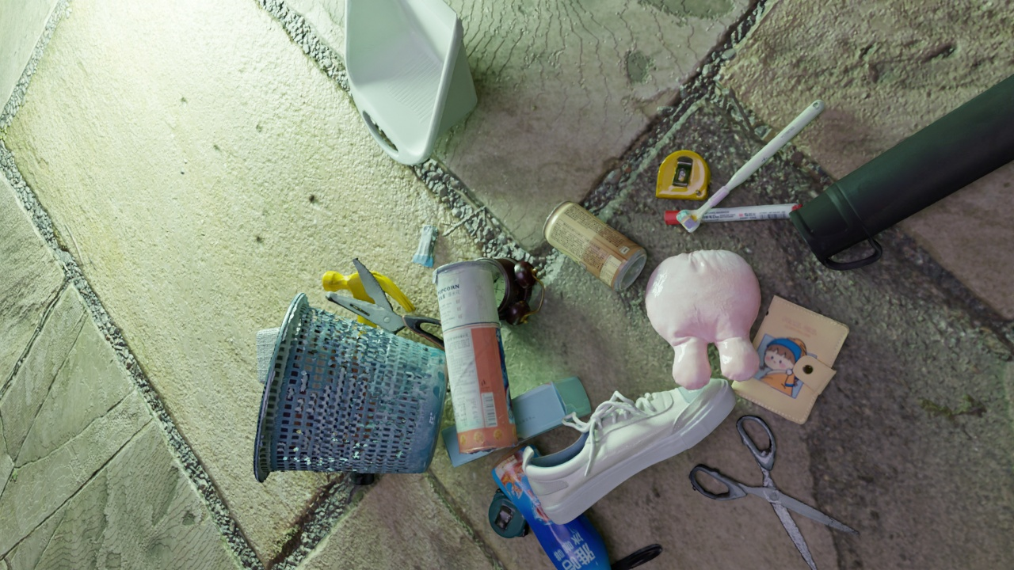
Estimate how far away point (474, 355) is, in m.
0.801
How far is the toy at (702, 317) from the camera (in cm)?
77.4
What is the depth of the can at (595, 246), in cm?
84.9
